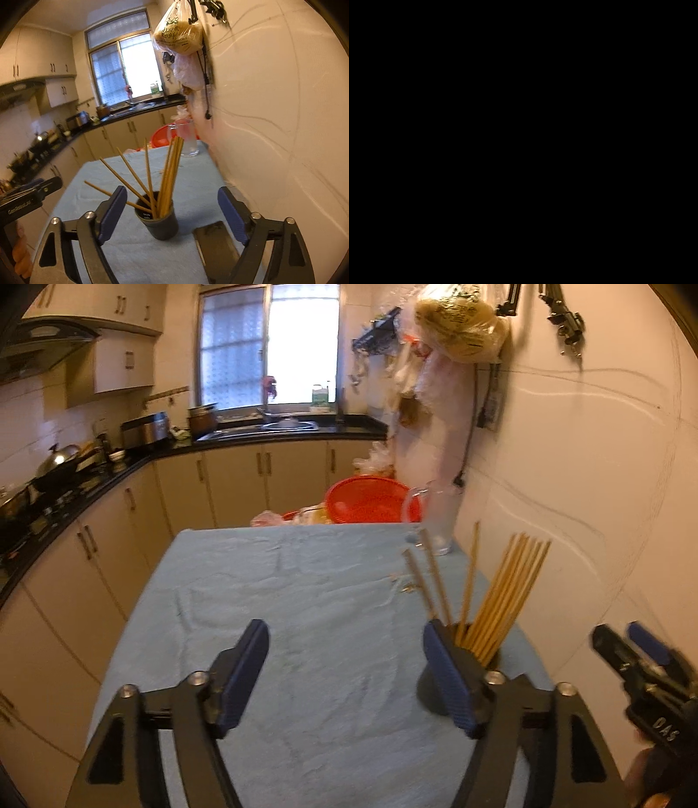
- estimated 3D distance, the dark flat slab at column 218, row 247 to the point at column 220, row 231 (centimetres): 4.0
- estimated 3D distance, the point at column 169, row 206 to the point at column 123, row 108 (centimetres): 201.5
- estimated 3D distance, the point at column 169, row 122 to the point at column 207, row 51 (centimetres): 112.6
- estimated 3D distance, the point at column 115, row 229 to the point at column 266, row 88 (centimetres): 54.3
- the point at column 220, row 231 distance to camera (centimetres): 25.2
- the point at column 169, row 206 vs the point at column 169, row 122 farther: point at column 169, row 122
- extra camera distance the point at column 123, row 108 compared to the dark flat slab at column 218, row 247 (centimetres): 173.1
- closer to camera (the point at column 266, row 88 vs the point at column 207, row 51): point at column 266, row 88
